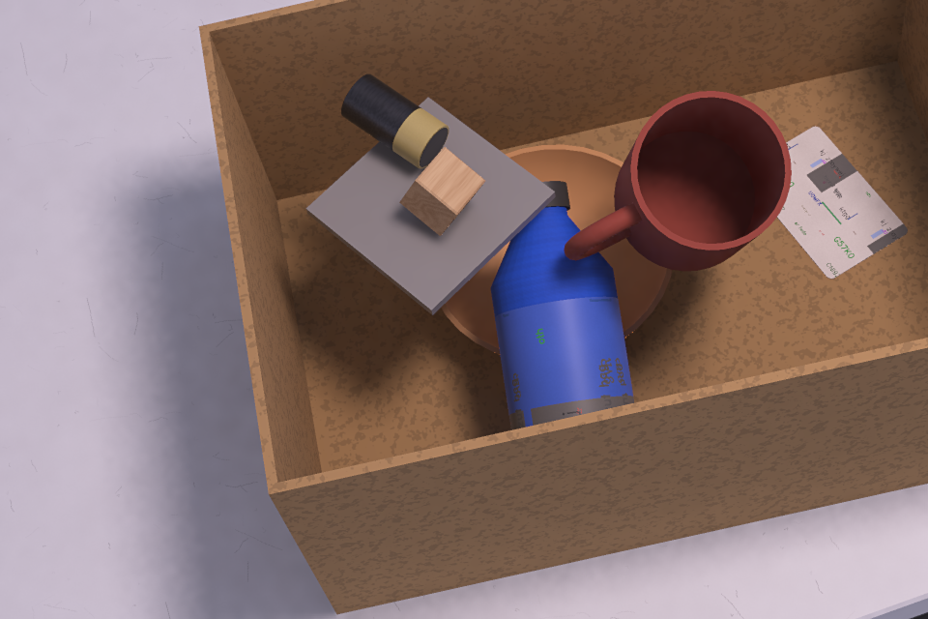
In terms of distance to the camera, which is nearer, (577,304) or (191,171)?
(577,304)

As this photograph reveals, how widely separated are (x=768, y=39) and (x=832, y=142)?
0.239ft

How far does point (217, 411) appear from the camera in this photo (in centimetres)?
101.4

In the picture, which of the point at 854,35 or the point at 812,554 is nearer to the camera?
the point at 812,554

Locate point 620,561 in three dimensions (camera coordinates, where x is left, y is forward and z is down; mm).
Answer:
(-81, 947, 130)

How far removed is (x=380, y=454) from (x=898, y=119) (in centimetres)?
35.3

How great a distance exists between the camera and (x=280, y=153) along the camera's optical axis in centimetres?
102.8

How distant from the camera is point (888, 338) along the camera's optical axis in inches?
38.74

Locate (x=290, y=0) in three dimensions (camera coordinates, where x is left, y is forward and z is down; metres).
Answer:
(0.108, 1.139, -0.192)

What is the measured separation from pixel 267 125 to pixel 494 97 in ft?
0.417

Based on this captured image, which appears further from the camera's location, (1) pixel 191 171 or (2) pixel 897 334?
(1) pixel 191 171

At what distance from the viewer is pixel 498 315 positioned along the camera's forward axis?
3.028 feet

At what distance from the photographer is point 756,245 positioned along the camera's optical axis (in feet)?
3.344

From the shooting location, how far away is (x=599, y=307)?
2.980 feet

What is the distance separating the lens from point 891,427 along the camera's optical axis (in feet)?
2.858

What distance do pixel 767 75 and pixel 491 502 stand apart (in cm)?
33.8

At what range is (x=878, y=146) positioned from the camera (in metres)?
1.039

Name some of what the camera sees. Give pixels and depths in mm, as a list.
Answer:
- bottle (558, 324): 900 mm
- mug (695, 184): 938 mm
